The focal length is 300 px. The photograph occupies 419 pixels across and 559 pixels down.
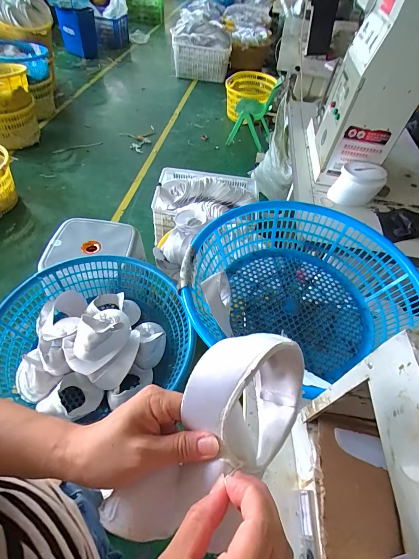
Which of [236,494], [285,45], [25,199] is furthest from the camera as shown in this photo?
[25,199]

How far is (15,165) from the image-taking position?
87.26 inches

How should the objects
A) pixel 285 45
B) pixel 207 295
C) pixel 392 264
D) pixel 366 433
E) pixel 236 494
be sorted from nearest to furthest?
pixel 236 494
pixel 366 433
pixel 207 295
pixel 392 264
pixel 285 45

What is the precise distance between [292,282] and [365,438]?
402 mm

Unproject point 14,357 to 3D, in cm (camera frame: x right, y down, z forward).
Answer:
(-52.1, 21.0, 79.0)

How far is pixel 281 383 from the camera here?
0.916 ft

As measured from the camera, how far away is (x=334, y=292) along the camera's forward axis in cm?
77.3

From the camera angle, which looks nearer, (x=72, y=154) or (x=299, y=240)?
(x=299, y=240)

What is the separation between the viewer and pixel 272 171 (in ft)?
6.010

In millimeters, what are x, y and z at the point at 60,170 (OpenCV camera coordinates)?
(-1118, -818, 2215)

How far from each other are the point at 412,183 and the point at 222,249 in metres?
0.787

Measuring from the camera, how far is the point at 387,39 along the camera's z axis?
27.06 inches

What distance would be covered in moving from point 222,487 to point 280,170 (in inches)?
72.47

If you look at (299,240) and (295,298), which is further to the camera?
(299,240)

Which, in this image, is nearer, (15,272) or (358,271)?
(358,271)

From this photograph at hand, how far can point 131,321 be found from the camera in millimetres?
932

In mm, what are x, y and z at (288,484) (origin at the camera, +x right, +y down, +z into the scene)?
(141, 368, 529)

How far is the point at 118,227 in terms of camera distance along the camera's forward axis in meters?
1.140

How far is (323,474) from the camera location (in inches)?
17.89

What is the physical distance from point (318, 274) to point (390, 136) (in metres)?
0.460

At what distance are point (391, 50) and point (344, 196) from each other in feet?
1.165

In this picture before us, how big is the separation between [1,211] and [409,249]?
6.687 feet

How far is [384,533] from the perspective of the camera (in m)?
0.413
